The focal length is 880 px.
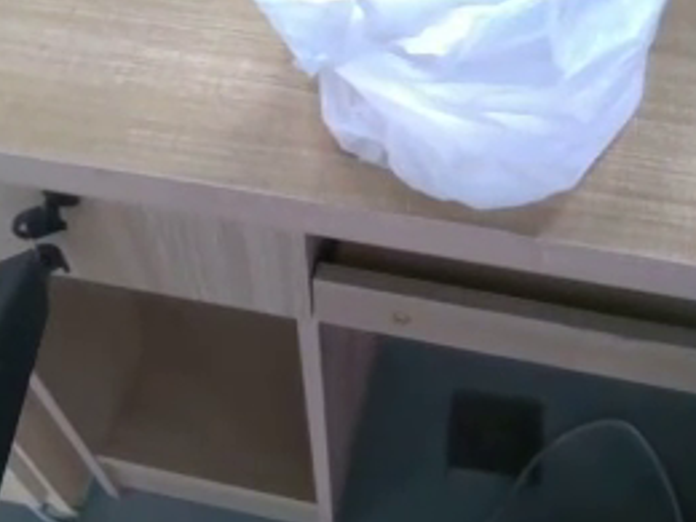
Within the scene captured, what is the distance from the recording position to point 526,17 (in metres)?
0.341

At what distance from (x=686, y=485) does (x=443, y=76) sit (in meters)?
0.853

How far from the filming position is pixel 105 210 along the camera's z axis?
0.486 m

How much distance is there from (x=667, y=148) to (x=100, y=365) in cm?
64.4

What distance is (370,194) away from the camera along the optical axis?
0.429 metres

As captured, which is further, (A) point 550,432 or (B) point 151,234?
(A) point 550,432

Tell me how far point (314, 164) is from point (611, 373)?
0.775ft

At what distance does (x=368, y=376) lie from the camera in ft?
3.518

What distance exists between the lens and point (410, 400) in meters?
1.105

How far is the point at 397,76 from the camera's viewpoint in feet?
1.191

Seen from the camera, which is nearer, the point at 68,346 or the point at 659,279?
the point at 659,279

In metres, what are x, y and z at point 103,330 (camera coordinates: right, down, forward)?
(-0.259, 0.074, 0.910)

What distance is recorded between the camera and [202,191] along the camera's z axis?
1.433ft

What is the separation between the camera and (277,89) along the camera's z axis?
46.7cm

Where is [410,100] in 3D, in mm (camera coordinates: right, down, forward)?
(25, -67, 377)

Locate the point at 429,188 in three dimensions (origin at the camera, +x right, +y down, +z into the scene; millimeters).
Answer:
(36, -32, 409)

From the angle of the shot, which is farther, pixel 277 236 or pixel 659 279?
pixel 277 236

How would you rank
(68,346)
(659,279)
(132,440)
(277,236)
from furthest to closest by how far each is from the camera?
(132,440) > (68,346) > (277,236) > (659,279)

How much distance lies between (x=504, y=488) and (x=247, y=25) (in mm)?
720

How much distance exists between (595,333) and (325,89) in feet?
0.687

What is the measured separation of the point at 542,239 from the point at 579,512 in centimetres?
70.6

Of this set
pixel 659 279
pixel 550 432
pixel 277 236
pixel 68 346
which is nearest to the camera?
pixel 659 279

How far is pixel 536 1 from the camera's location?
34.1cm
